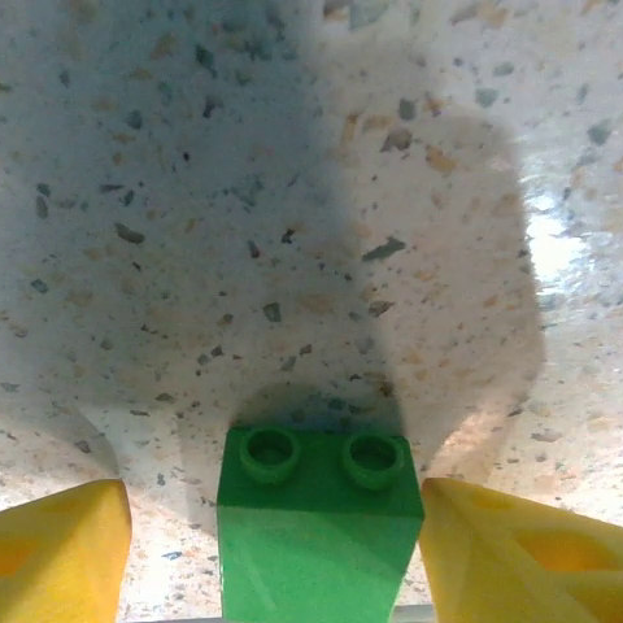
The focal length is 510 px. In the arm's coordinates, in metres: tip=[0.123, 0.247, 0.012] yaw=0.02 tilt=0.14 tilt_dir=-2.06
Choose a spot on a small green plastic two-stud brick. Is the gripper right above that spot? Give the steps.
Small green plastic two-stud brick: pixel (317, 532)
Spot straight below the gripper: (274, 505)
Gap right in the image ~ 0.007 m
Gap up in the image ~ 0.009 m, after correcting for the viewing angle (in raw pixels, the point is below the landing spot)
Image right, in the arm's axes = (cos(yaw), sin(yaw)) = (cos(0.02), sin(0.02)) = (1.000, 0.020)
Image up, in the arm's axes = (-sin(yaw), cos(yaw)) = (-0.020, 1.000)
Move = gap right * image right + gap up * image up = 0.007 * (1.000, 0.020) + 0.009 * (-0.020, 1.000) = (0.007, 0.009) m
New position = tip + move = (0.123, 0.247) + (0.007, 0.009) = (0.130, 0.256) m
Length of the move = sqrt(0.007**2 + 0.009**2) = 0.011 m
Lined up (within 0.02 m)? 0.011 < 0.02, so yes
